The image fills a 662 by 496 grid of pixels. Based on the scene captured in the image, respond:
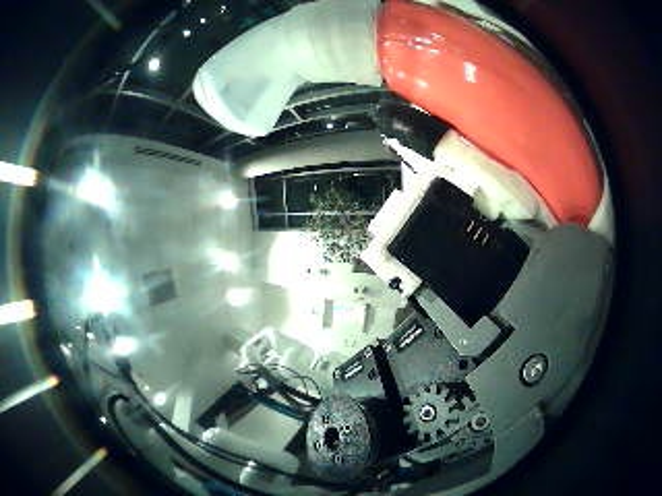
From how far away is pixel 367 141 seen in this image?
2242mm

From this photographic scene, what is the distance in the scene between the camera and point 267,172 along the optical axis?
10.101 feet

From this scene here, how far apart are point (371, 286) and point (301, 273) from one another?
1.632m

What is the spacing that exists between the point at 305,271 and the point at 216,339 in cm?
268.0

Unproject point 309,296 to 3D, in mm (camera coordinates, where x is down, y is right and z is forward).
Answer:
(1257, -520, 3614)

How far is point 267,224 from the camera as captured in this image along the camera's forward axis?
3981 mm

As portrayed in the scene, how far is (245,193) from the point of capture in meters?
3.662

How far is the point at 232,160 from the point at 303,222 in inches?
92.86

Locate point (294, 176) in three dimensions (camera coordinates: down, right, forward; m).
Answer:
(-1.648, -0.890, 3.616)

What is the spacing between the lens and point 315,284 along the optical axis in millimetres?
3544

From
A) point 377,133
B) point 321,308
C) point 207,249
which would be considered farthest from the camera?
point 321,308

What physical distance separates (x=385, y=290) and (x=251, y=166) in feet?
12.952

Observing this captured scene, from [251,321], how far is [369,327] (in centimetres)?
304.6

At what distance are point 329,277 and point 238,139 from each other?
3.600m

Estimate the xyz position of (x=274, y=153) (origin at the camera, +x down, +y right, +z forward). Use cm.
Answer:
(-178.7, -113.1, 274.4)

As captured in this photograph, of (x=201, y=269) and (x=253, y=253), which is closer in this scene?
(x=201, y=269)

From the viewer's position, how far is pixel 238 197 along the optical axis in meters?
3.487

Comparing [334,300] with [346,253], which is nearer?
[346,253]

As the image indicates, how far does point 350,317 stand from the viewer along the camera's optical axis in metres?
3.363

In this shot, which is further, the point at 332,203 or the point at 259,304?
the point at 259,304

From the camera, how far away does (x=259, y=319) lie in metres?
3.948

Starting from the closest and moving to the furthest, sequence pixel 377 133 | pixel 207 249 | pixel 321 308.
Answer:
1. pixel 377 133
2. pixel 207 249
3. pixel 321 308

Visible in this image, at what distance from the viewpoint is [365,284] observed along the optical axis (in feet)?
10.584
